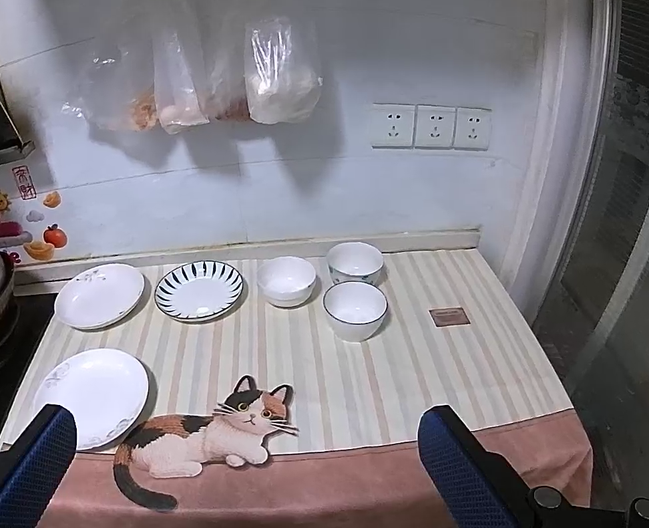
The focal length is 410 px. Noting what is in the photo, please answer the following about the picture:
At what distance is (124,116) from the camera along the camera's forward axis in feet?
1.94

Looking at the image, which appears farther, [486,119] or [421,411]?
[486,119]

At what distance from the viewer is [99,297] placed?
0.78 meters

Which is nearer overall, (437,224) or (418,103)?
(418,103)

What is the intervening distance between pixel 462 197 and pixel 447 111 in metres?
0.21

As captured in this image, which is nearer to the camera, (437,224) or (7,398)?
(7,398)

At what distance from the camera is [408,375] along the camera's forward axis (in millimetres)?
651

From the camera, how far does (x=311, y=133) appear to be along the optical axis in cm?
74.9

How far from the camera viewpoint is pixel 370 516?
482 millimetres

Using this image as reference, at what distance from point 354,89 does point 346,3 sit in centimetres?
16.5

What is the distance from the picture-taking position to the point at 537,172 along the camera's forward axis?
72.1 cm

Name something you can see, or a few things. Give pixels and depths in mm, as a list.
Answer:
- blue-striped plate (199,291): 803 mm
- white bowl (286,281): 781 mm
- white plate (92,397): 573 mm

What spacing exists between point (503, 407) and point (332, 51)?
660 mm

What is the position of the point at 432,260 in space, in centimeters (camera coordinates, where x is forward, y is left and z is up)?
(90.4, -24.5, 0.8)

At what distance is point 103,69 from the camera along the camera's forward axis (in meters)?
0.53

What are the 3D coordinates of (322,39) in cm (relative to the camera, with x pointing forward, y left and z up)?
(64.1, -1.2, 39.0)

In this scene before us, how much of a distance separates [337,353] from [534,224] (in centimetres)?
48.2

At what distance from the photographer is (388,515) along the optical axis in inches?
19.15
